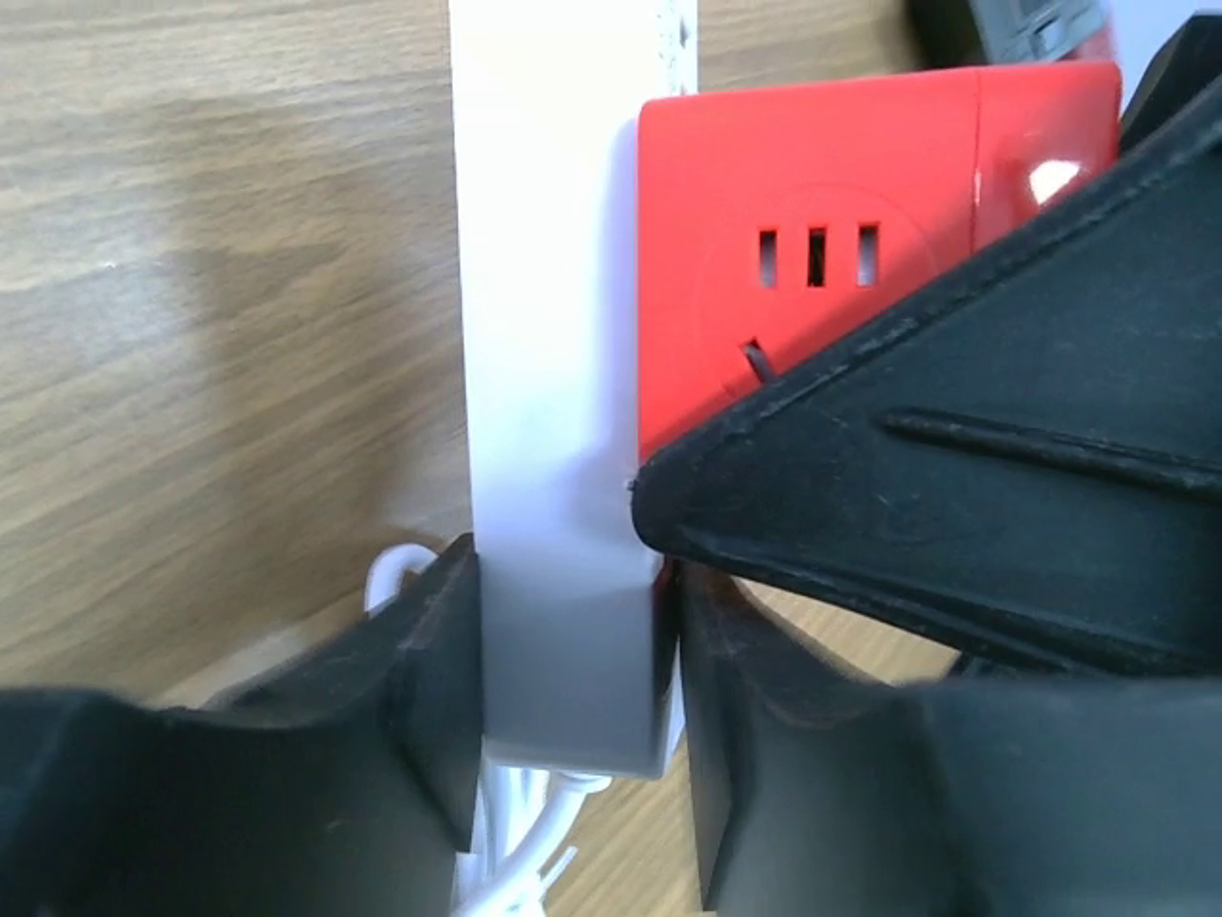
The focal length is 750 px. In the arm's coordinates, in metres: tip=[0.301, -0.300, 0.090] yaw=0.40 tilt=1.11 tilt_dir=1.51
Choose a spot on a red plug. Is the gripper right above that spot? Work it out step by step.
Red plug: pixel (804, 205)
Where the gripper would land: (587, 550)
Offset right in the image ≈ -0.012 m (as if seen from straight overhead; perspective puts the point's pixel right of the landing spot)
Offset up in the image ≈ 0.048 m
Image right, in the arm's axes = (cos(yaw), sin(yaw)) = (cos(0.40), sin(0.40)) = (0.921, 0.389)
Image up, in the arm's axes = (-sin(yaw), cos(yaw)) = (-0.389, 0.921)
Move = offset right × image right + offset up × image up = -0.012 × (0.921, 0.389) + 0.048 × (-0.389, 0.921) = (-0.030, 0.040) m
Target = tip + move = (0.301, -0.300) + (-0.030, 0.040) = (0.271, -0.260) m
Length of the move = √((-0.030)² + 0.040²) = 0.050 m
Lined up (within 0.02 m)? 0.050 ≥ 0.02, so no
